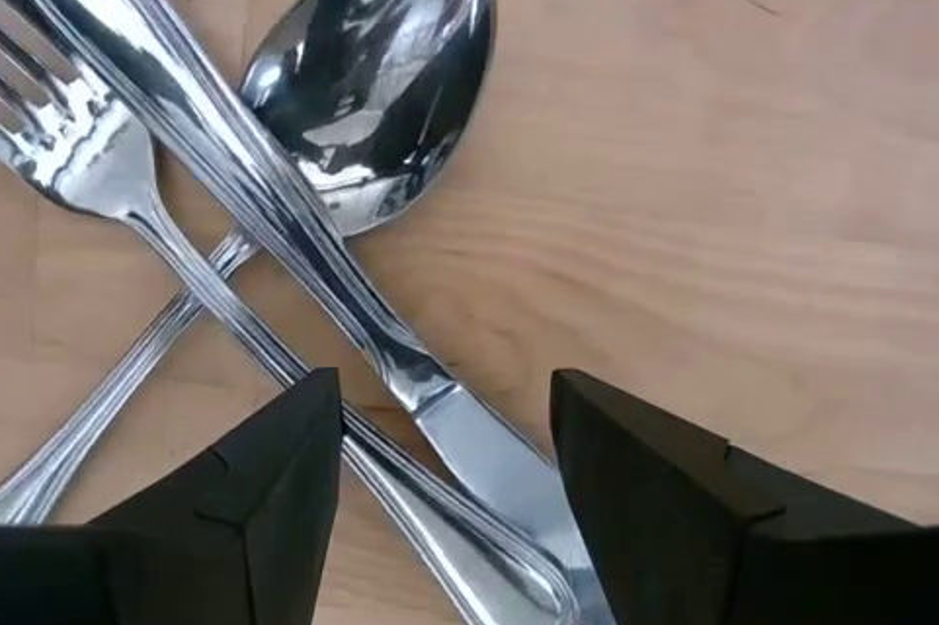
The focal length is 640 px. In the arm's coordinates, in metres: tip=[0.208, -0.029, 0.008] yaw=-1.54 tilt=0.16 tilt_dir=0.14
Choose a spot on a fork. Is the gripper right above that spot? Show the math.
Fork: pixel (79, 153)
Where the gripper would land: (440, 378)
Offset right in the image ≈ -0.066 m
Offset up in the image ≈ 0.042 m
Image right, in the arm's axes = (cos(yaw), sin(yaw)) = (cos(-1.54), sin(-1.54)) = (0.031, -1.000)
Image up, in the arm's axes = (-sin(yaw), cos(yaw)) = (1.000, 0.031)
Move = offset right × image right + offset up × image up = -0.066 × (0.031, -1.000) + 0.042 × (1.000, 0.031) = (0.040, 0.067) m
Goal = tip + move = (0.208, -0.029) + (0.040, 0.067) = (0.248, 0.038) m
Distance to move = √(0.040² + 0.067²) = 0.078 m
Lined up (within 0.02 m)? 0.078 ≥ 0.02, so no
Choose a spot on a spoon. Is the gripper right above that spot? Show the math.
Spoon: pixel (366, 114)
Where the gripper would land: (440, 378)
Offset right in the image ≈ -0.014 m
Offset up in the image ≈ 0.048 m
Image right, in the arm's axes = (cos(yaw), sin(yaw)) = (cos(-1.54), sin(-1.54)) = (0.031, -1.000)
Image up, in the arm's axes = (-sin(yaw), cos(yaw)) = (1.000, 0.031)
Move = offset right × image right + offset up × image up = -0.014 × (0.031, -1.000) + 0.048 × (1.000, 0.031) = (0.048, 0.015) m
Goal = tip + move = (0.208, -0.029) + (0.048, 0.015) = (0.256, -0.014) m
Distance to move = √(0.048² + 0.015²) = 0.050 m
Lined up (within 0.02 m)? 0.050 ≥ 0.02, so no
